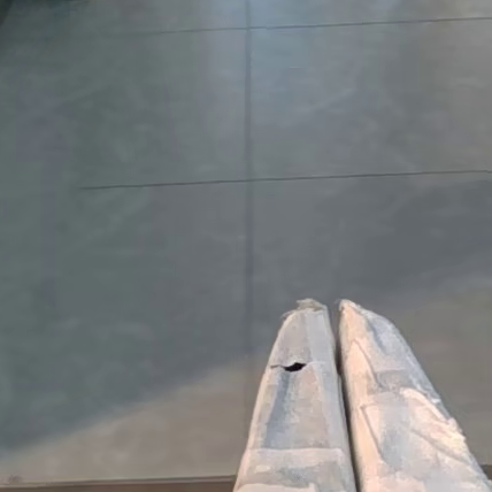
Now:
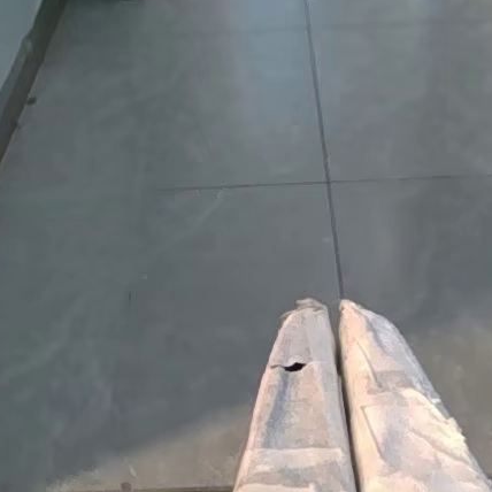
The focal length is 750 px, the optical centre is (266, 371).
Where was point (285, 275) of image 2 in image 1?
[198, 271]
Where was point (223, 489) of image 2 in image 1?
[107, 482]
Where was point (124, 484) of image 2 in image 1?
[13, 478]
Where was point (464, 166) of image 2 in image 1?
[385, 165]
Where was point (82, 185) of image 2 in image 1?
[6, 183]
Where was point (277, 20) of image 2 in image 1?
[218, 20]
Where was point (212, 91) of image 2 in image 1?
[145, 90]
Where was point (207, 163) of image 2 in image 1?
[132, 162]
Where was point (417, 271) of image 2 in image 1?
[326, 269]
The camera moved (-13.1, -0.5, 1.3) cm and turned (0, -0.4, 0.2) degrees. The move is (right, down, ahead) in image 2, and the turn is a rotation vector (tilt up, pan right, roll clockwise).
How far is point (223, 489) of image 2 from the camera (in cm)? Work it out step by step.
Match in image 1: (107, 482)
Lens distortion: small
Without the rotation = (107, 482) rotated by (0, 0.4, -0.2) degrees = (113, 482)
Disparity in x = 113 - 223 = -110 px
Pixels from centre = 113 - 266 = -153 px
Depth = (focal length · move right - pixels from centre · move ahead) / disparity = (750 · (-13.1) - (-153) · 1.3) / (-110) = (-9825 - (-198.9)) / (-110) = -9626.1 / (-110) = 87.5 cm
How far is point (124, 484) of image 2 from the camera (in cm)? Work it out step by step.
Match in image 1: (13, 478)
Lens distortion: small
Without the rotation = (13, 478) rotated by (0, 0.4, -0.2) degrees = (19, 479)
Disparity in x = 19 - 124 = -105 px
Pixels from centre = 19 - 266 = -247 px
Depth = (focal length · move right - pixels from centre · move ahead) / disparity = (750 · (-13.1) - (-247) · 1.3) / (-105) = (-9825 - (-321.1)) / (-105) = -9503.9 / (-105) = 90.5 cm
